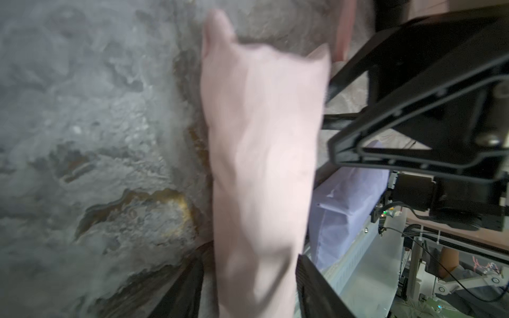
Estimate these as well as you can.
fingers-to-fabric seen at (264,87) vertical offset, tool frame (centimeters; use signs: + is down)	-8.1
camera-to-fabric seen at (264,87) distance (centimeters)	6.7
the fabric seen at (264,87) lateral offset from the gripper axis (centimeters; positive means left)	-0.5
